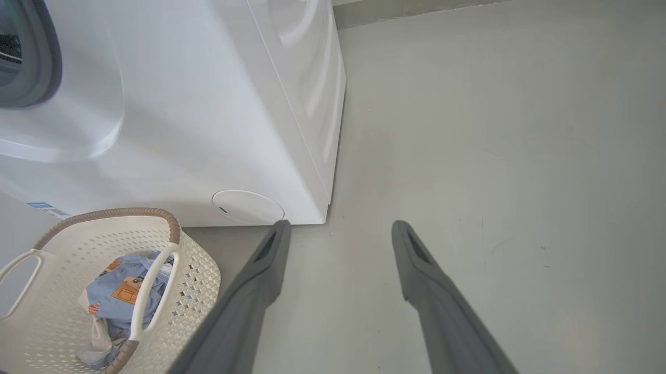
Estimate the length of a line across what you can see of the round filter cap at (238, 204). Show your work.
True span ~ 10.8 cm
Edges: (212, 197), (283, 217)
Apparent span = sqrt((283 - 212)**2 + (217 - 197)**2) = 74 px
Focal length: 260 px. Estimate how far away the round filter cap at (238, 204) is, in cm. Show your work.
Distance from the camera = focal length * true span / apparent span = 260 * 10.8 / 74 = 37.9 cm
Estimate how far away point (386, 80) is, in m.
0.59
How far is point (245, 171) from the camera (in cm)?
31.0
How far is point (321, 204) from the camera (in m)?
0.38
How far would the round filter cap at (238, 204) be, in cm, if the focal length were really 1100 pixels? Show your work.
Distance from the camera = focal length * true span / apparent span = 1100 * 10.8 / 74 = 160.5 cm
